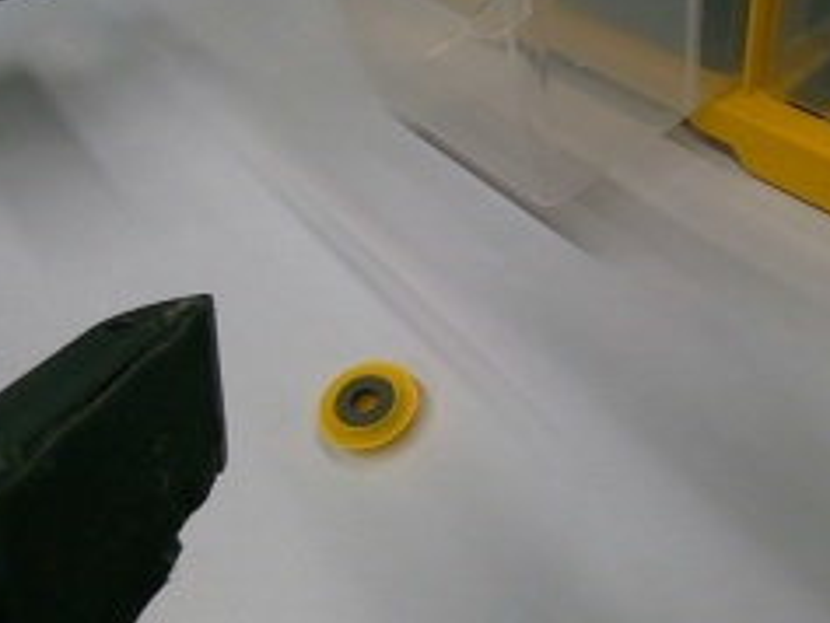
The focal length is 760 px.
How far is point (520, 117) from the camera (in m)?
0.22
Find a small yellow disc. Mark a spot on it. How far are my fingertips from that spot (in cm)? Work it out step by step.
Where the fingertips would meet: at (577, 306), depth ≈ 11.2 cm
Small yellow disc: at (372, 397), depth ≈ 22.8 cm
Ahead = object depth - fingertip depth = 22.8 - 11.2 = 11.6 cm
Right of the fingertips ≈ -5.2 cm
Down from the fingertips ≈ 3.4 cm
Total distance = √(ahead² + right² + down²) = √(11.6² + (-5.2)² + 3.4²) = 13.2 cm
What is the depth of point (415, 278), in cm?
26.3
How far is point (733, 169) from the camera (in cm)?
28.2
